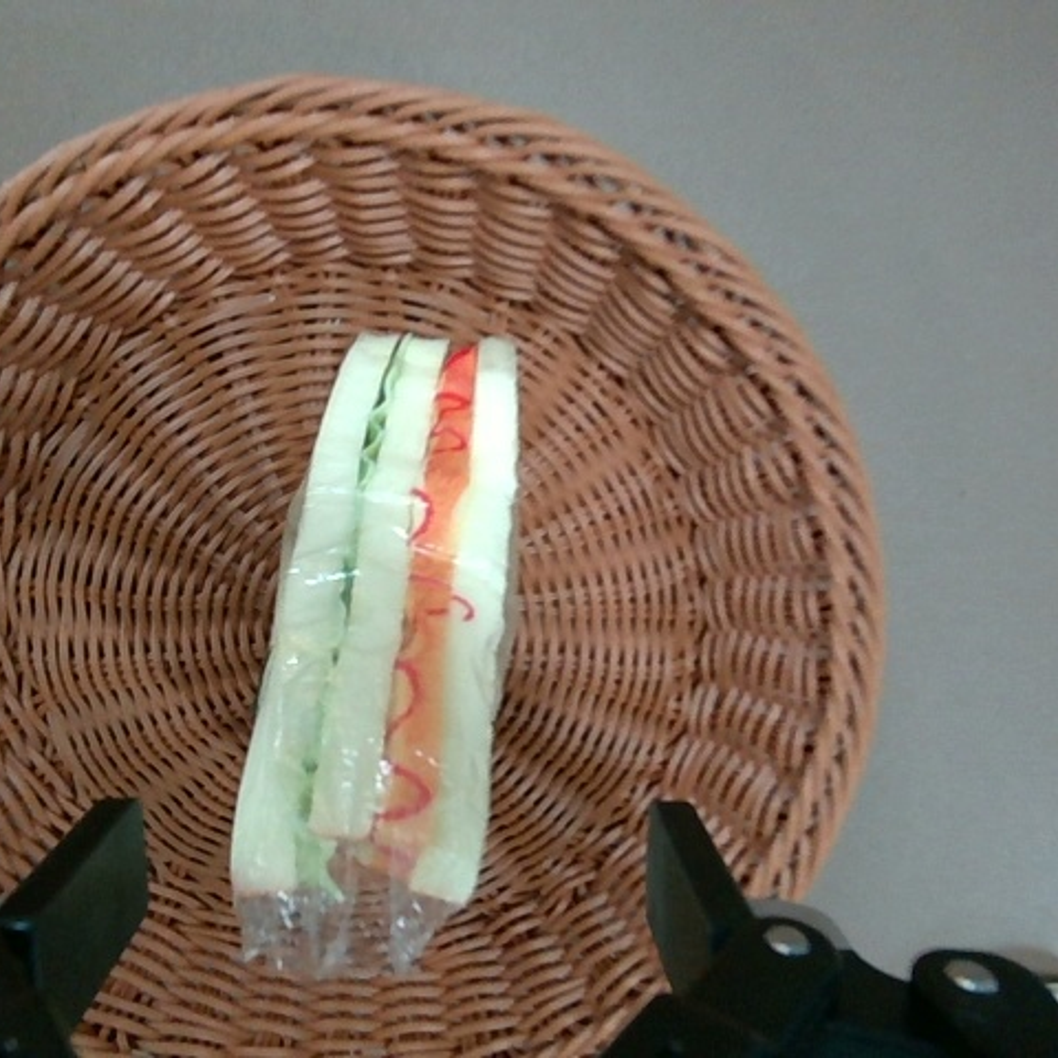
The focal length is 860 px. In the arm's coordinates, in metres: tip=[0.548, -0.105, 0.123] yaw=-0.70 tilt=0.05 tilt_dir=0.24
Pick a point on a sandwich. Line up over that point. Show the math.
Sandwich: pixel (384, 649)
Going straight down, the gripper lands at: (403, 814)
Offset right in the picture ≈ -0.003 m
Offset up in the picture ≈ 0.027 m
Picture right, in the arm's axes = (cos(yaw), sin(yaw)) = (cos(-0.70), sin(-0.70)) = (0.765, -0.644)
Picture up, in the arm's axes = (-sin(yaw), cos(yaw)) = (0.644, 0.765)
Move = offset right * picture right + offset up * picture up = -0.003 * (0.765, -0.644) + 0.027 * (0.644, 0.765) = (0.015, 0.023) m
New position = tip + move = (0.548, -0.105) + (0.015, 0.023) = (0.563, -0.082) m
Distance to move = sqrt(0.015^2 + 0.023^2) = 0.027 m
Lined up to begin with (within 0.02 m)? 0.027 >= 0.02, so no
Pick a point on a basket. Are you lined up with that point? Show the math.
Basket: pixel (18, 530)
Going straight down, the gripper lands at: (403, 814)
Offset right in the picture ≈ -0.123 m
Offset up in the picture ≈ 0.044 m
Picture right, in the arm's axes = (cos(yaw), sin(yaw)) = (cos(-0.70), sin(-0.70)) = (0.765, -0.644)
Picture up, in the arm's axes = (-sin(yaw), cos(yaw)) = (0.644, 0.765)
Move = offset right * picture right + offset up * picture up = -0.123 * (0.765, -0.644) + 0.044 * (0.644, 0.765) = (-0.066, 0.113) m
New position = tip + move = (0.548, -0.105) + (-0.066, 0.113) = (0.482, 0.008) m
Distance to move = sqrt((-0.066)^2 + 0.113^2) = 0.131 m
Lined up (within 0.02 m)? 0.131 >= 0.02, so no
